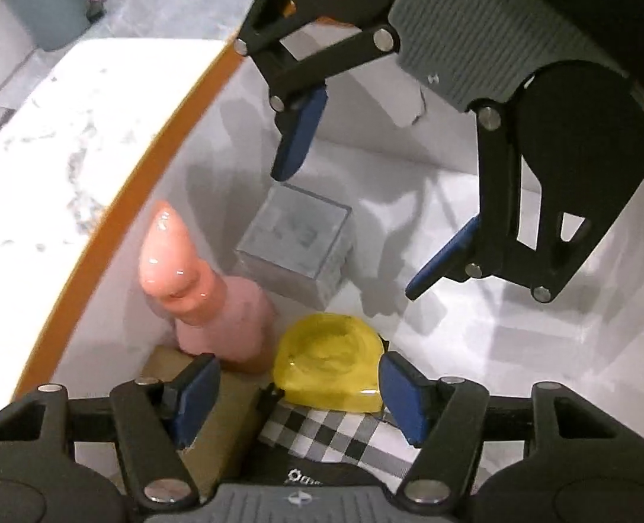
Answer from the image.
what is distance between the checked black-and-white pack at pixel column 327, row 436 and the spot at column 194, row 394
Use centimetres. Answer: 9.2 centimetres
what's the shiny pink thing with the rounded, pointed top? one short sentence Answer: It's a glossy pink figure or bottle-like object with a bulbous top, but I can't tell exactly what it is.
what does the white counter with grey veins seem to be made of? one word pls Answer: Marble
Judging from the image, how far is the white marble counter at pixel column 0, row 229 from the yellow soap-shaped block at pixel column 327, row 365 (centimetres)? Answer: 30.4 centimetres
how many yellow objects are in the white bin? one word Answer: One
